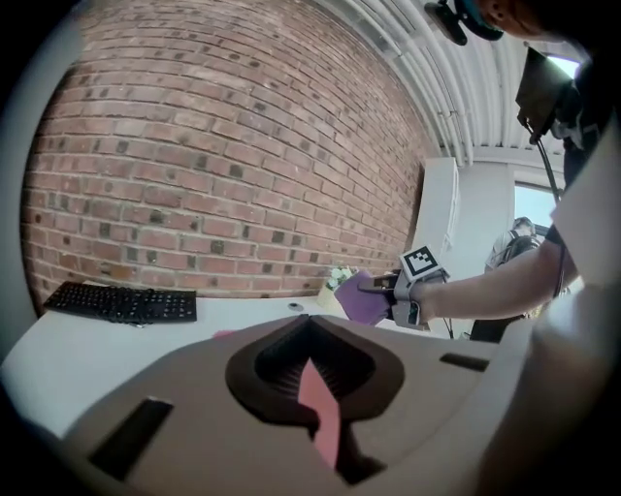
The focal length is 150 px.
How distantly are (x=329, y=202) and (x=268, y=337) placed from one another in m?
0.583

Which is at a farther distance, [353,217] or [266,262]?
[353,217]

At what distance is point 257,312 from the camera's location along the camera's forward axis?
1.362 feet

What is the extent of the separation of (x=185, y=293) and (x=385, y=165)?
1116mm

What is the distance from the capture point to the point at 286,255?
0.544m

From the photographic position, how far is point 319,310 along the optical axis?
51.6 cm

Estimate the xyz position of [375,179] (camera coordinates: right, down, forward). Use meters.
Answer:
(0.371, -0.369, 0.733)

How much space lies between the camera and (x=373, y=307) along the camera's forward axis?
0.298 m

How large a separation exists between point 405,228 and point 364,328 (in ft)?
4.195

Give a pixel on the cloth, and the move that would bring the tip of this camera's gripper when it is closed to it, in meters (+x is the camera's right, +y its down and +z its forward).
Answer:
[361, 295], offset (0.121, 0.068, 0.222)

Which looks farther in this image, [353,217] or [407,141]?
[407,141]

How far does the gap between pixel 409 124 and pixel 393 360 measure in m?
1.586

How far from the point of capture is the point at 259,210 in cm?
45.0

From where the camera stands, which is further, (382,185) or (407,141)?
(407,141)

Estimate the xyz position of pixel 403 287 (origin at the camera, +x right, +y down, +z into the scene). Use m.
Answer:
(0.174, 0.076, 0.237)

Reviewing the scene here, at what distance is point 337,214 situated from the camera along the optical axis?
2.081ft

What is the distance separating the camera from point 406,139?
86.0cm

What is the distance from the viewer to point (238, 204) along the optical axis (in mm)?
411
